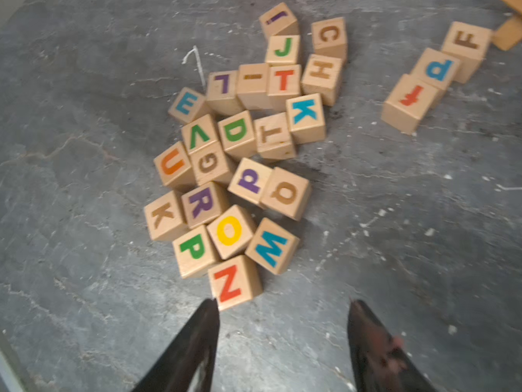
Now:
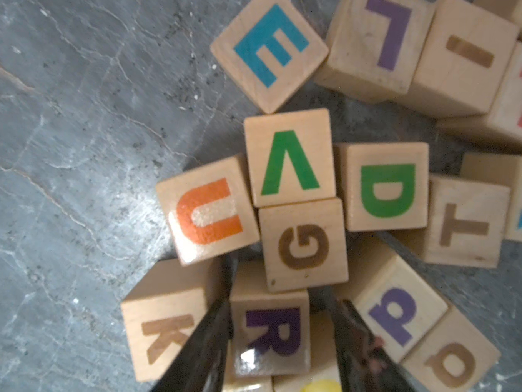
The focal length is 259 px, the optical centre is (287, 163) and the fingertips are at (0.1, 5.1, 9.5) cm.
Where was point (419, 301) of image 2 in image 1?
[258, 171]
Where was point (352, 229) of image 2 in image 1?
[226, 150]
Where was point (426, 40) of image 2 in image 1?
[237, 80]
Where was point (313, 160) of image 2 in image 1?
[206, 131]
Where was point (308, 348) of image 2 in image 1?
[217, 204]
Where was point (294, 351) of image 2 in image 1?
[211, 207]
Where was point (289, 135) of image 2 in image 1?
[196, 126]
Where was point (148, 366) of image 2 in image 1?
[155, 230]
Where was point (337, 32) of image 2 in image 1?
[207, 91]
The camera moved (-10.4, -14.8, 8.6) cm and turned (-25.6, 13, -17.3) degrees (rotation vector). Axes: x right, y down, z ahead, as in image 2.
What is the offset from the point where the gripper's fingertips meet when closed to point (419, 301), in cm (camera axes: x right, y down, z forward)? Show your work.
In image 1: (258, 171)
Lens distortion: small
Without the rotation = (258, 171) rotated by (25.6, -13, 17.3) degrees = (208, 26)
Shift in y = 26 − 301 = -275 px
Pixels from centre = 26 − 163 = -137 px
Depth = (focal length × move down − pixels from centre × move ahead) ÷ shift = (259 × (-14.8) − (-137) × 8.6) ÷ (-275) = (-3833.2 − (-1178.2)) ÷ (-275) = -2655 ÷ (-275) = 9.7 cm
Right of the camera ≈ 5.0 cm
Down from the camera ≈ 4.8 cm
From the fingertips = (right, down, depth) − fingertips = (5.0, 4.8, 9.7) − (0.1, 5.1, 9.5) = (4.9, -0.3, 0.2) cm
Would the fingertips close on that exact spot? maybe
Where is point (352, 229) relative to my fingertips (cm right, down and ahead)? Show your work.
In image 1: (226, 150)
Lens distortion: small
Without the rotation = (226, 150) rotated by (25.6, -13, 17.3) degrees = (172, -18)
Shift in y = -18 − 229 = -247 px
Pixels from centre = -18 − 163 = -181 px
Depth = (focal length × move down − pixels from centre × move ahead) ÷ shift = (259 × (-14.8) − (-181) × 8.6) ÷ (-247) = (-3833.2 − (-1556.6)) ÷ (-247) = -2276.6 ÷ (-247) = 9.2 cm
Right of the camera = (x − centre x) × depth ÷ focal length = (352 − 287) × 9.2 ÷ 259 = 2.3 cm
Down from the camera = (y − centre y) × depth ÷ focal length = (229 − 163) × 9.2 ÷ 259 = 2.3 cm
From the fingertips = (right, down, depth) − fingertips = (2.3, 2.3, 9.2) − (0.1, 5.1, 9.5) = (2.2, -2.8, -0.3) cm
Would the fingertips close on that exact spot? no
